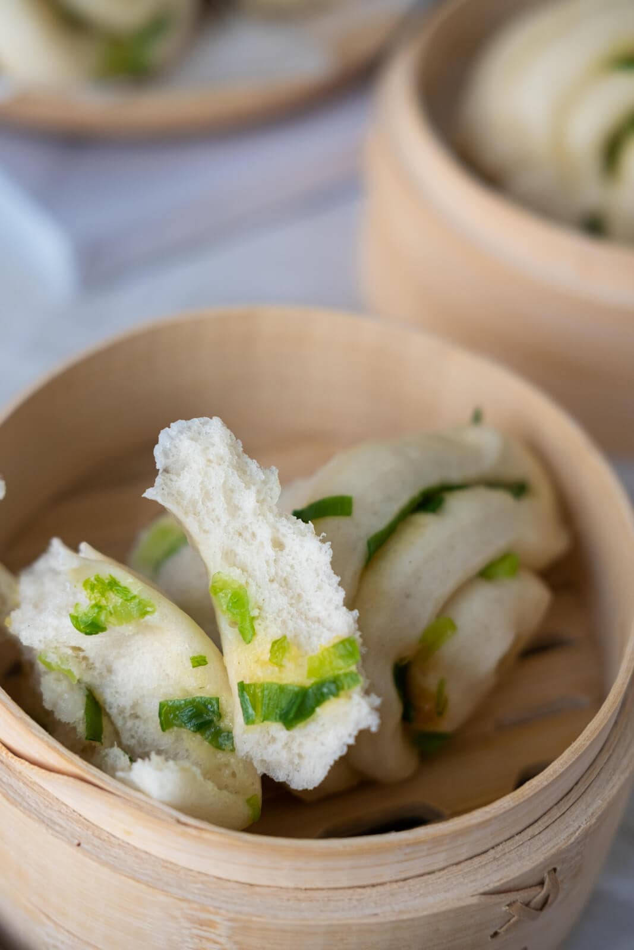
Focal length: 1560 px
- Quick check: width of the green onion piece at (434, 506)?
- Approximately 0.6 cm.
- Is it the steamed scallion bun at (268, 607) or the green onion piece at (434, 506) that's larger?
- That would be the steamed scallion bun.
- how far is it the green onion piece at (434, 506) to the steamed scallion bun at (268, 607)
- Around 6.8 cm.
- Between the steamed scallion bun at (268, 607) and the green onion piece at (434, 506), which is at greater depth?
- the green onion piece
